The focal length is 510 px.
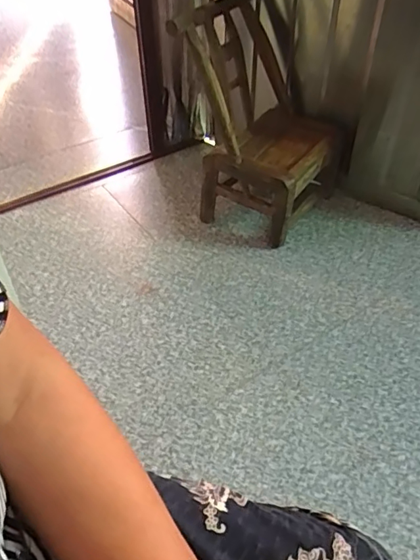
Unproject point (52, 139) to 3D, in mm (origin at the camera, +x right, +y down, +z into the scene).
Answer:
(-516, -462, 1668)

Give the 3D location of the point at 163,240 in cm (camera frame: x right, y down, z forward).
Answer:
(-12.0, -10.0, 130.2)

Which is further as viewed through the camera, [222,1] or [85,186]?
[85,186]

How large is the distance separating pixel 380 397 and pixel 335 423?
0.381 ft

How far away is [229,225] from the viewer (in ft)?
4.377

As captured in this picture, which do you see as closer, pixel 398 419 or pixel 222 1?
pixel 398 419

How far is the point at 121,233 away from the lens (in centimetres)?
133.4

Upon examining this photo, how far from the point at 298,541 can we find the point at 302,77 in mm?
1162

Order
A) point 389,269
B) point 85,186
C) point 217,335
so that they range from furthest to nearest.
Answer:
1. point 85,186
2. point 389,269
3. point 217,335

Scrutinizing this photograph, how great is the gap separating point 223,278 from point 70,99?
112.2cm

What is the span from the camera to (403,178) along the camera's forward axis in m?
1.318

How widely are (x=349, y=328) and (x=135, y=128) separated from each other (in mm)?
1006

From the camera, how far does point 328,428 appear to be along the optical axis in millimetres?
946

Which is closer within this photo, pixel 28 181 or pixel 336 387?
pixel 336 387

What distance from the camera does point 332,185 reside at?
1432 mm

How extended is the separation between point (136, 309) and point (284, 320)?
332 millimetres

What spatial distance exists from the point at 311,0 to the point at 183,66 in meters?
0.403

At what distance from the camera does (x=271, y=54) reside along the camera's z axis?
117.7 centimetres

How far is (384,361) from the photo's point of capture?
105.7cm

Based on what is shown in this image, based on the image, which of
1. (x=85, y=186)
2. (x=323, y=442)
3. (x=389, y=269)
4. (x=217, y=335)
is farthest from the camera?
(x=85, y=186)

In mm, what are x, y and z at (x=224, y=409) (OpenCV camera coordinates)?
(28, 247, 970)

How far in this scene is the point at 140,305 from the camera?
115.3 cm

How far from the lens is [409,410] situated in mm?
978
